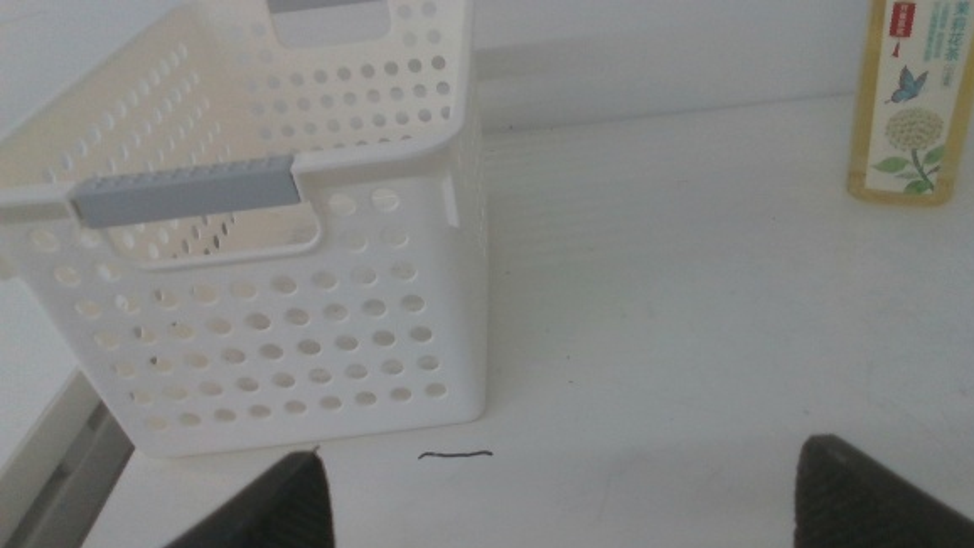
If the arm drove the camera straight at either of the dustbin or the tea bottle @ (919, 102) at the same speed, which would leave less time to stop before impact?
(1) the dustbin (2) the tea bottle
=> (1) the dustbin
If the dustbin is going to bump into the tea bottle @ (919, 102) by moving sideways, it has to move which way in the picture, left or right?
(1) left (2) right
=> (2) right
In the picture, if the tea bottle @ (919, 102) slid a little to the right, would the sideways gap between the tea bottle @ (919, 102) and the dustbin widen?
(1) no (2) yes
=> (2) yes
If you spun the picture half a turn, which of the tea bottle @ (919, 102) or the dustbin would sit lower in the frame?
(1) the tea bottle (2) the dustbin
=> (1) the tea bottle
